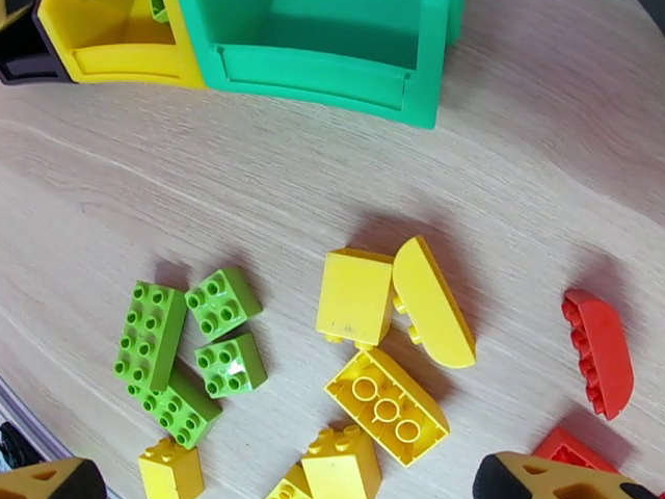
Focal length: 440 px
Would the gripper fingertips be able to reach the yellow bin @ 103,31 by moving at most 10 cm in a straight line? Yes or no?
=> no
is the yellow brick @ 342,472 on the left or right of the robot's hand in this shot?
=> right
